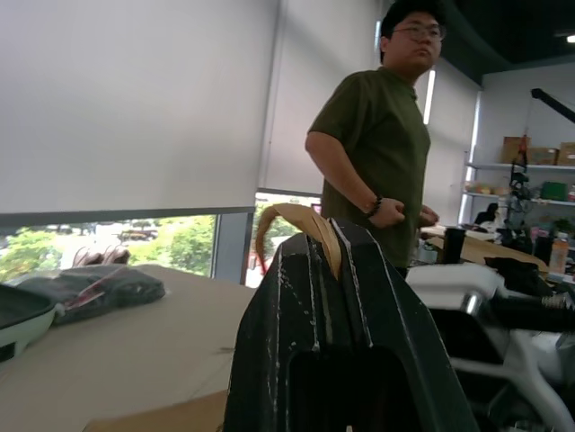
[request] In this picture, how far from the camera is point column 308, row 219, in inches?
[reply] Around 3.3 inches.
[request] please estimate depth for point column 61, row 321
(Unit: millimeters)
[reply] Depth: 489 millimeters.
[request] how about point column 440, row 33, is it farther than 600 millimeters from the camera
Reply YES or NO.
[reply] YES
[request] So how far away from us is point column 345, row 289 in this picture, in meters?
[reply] The depth is 0.067 meters.
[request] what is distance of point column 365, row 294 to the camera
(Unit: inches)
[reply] Somewhere near 2.5 inches.
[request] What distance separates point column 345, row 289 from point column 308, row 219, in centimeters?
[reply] My estimate is 2.2 centimeters.
